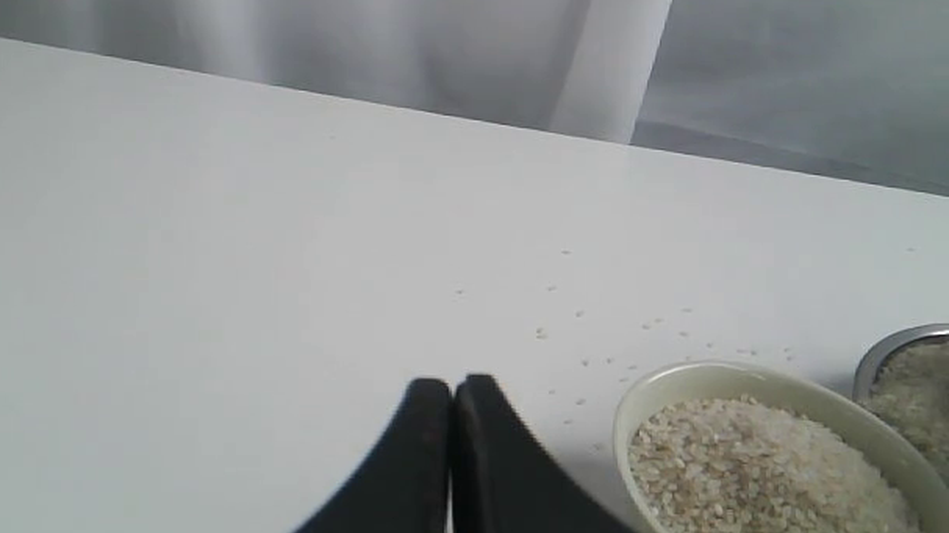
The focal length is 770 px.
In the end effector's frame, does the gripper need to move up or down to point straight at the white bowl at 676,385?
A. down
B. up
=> A
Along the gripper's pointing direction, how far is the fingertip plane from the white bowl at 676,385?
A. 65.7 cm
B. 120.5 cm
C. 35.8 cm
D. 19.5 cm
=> D
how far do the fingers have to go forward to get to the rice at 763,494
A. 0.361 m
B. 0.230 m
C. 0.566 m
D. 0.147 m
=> D
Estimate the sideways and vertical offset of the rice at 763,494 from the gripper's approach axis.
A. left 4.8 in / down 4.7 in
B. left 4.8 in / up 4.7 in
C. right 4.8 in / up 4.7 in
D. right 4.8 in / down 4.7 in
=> D
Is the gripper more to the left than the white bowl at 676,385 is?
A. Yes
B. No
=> A
